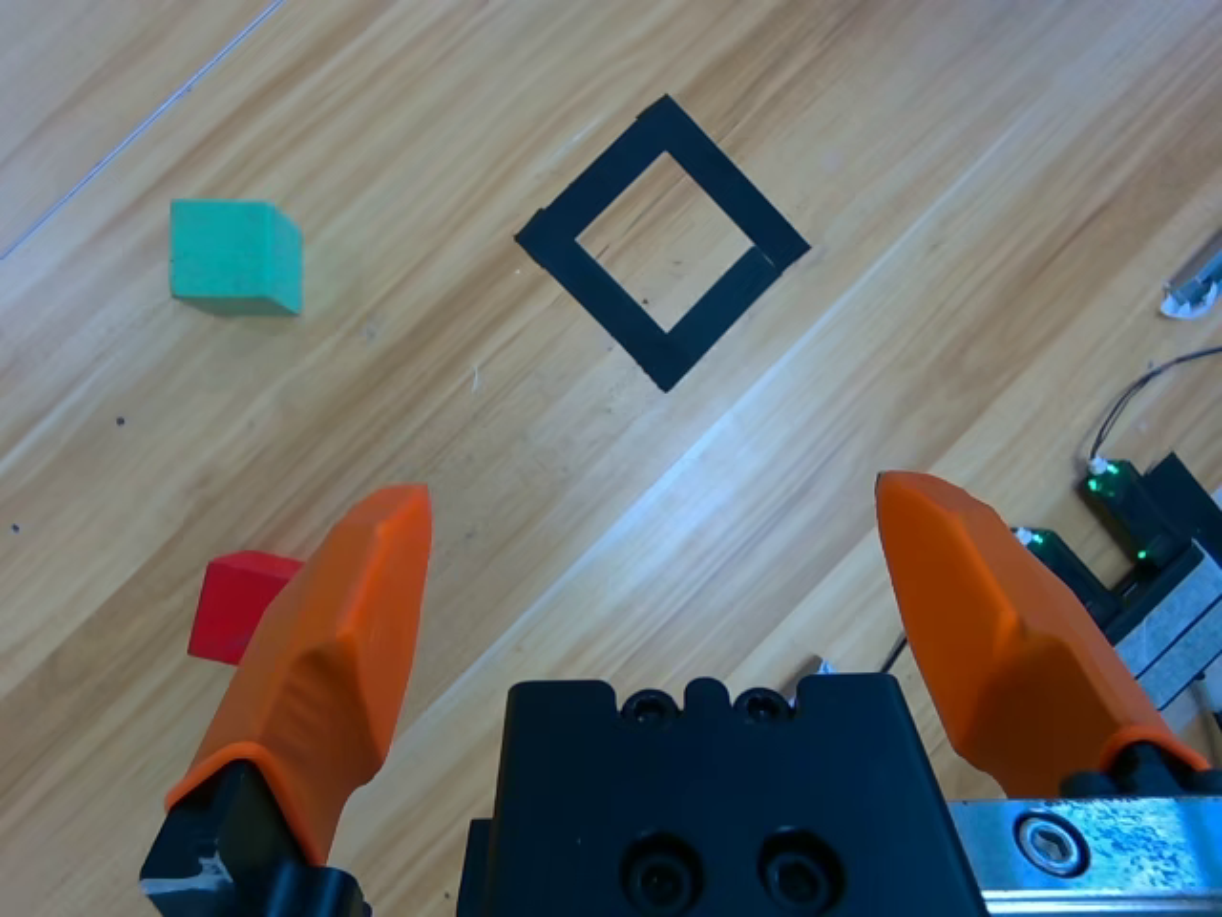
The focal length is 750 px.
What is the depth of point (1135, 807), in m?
0.073
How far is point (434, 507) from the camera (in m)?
0.353
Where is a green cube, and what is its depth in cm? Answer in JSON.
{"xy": [235, 249], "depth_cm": 30.6}
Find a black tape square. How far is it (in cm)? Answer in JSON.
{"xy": [663, 128], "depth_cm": 36.1}
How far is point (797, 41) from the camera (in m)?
0.366
